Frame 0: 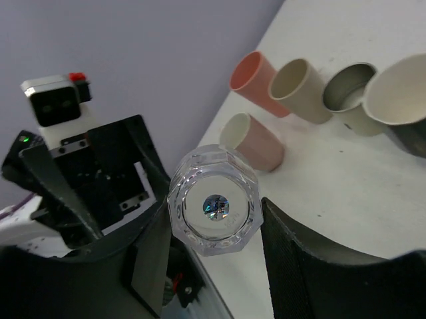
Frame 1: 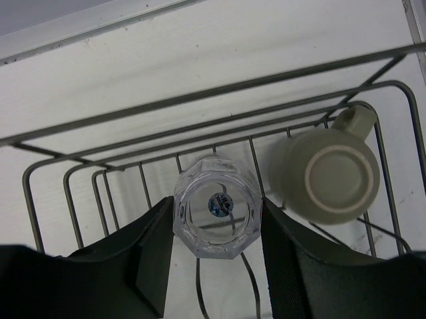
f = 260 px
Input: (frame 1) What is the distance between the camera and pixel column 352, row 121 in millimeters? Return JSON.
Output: {"result_mm": 162}
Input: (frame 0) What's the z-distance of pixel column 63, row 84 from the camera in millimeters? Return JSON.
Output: {"result_mm": 248}
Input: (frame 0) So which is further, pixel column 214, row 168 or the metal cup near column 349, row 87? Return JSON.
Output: {"result": "metal cup near column 349, row 87"}
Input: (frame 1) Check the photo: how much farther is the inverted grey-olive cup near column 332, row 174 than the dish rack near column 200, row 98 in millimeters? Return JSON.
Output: {"result_mm": 31}
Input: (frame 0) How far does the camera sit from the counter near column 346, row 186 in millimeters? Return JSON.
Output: {"result_mm": 378}
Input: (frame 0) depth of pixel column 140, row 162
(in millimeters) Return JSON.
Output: {"result_mm": 285}
